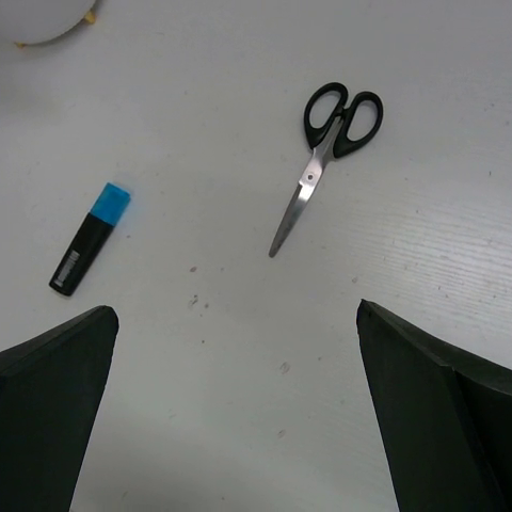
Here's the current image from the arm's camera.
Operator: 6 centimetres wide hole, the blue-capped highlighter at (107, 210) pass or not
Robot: Yes.
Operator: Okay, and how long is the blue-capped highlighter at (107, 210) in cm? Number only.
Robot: 10.4
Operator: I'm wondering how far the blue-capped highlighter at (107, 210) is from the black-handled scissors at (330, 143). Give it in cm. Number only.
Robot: 19.8
